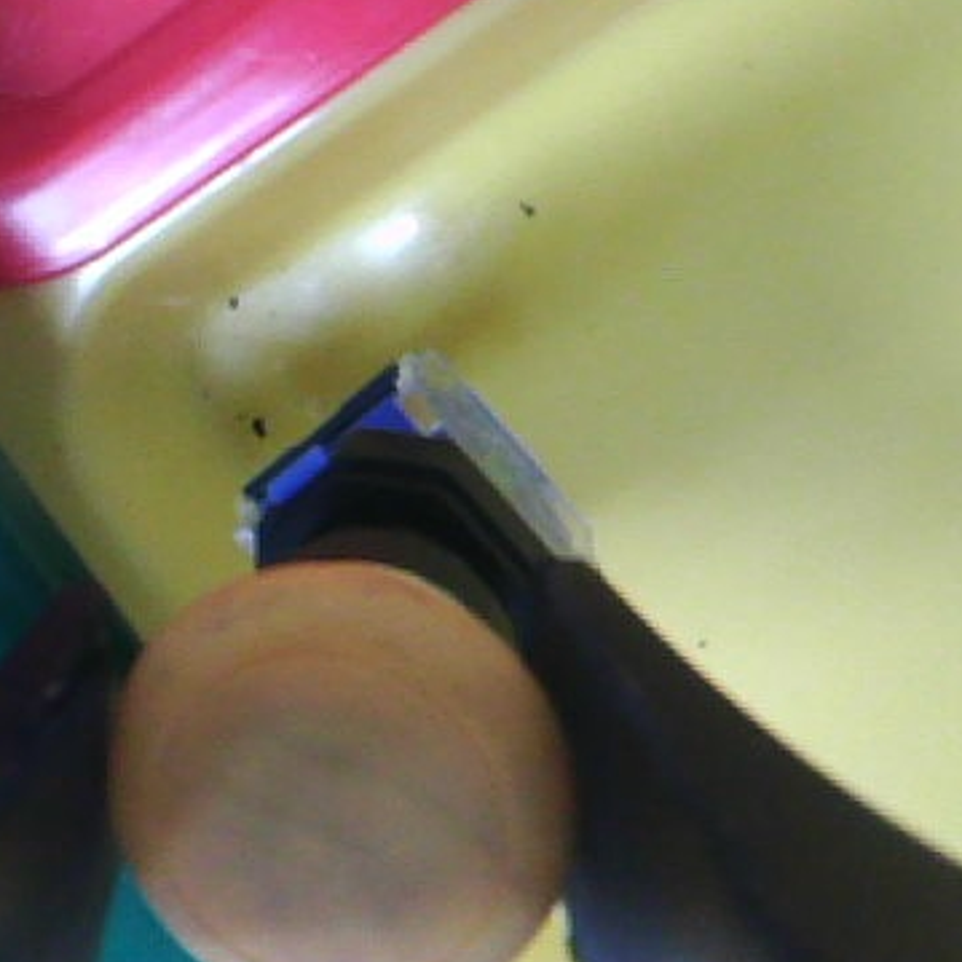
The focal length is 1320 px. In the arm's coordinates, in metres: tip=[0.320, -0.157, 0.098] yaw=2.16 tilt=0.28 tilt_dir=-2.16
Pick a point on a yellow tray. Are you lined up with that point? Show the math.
Yellow tray: pixel (781, 194)
Going straight down, the gripper lands at: (345, 679)
Offset right in the picture ≈ 0.054 m
Offset up in the picture ≈ 0.041 m
Picture right, in the arm's axes = (cos(yaw), sin(yaw)) = (cos(2.16), sin(2.16)) = (-0.556, 0.831)
Picture up, in the arm's axes = (-sin(yaw), cos(yaw)) = (-0.831, -0.556)
Move = offset right · picture right + offset up · picture up = 0.054 · (-0.556, 0.831) + 0.041 · (-0.831, -0.556) = (-0.064, 0.022) m
New position = tip + move = (0.320, -0.157) + (-0.064, 0.022) = (0.256, -0.135) m
Length of the move = √((-0.064)² + 0.022²) = 0.068 m
Lined up (within 0.02 m)? 0.068 ≥ 0.02, so no
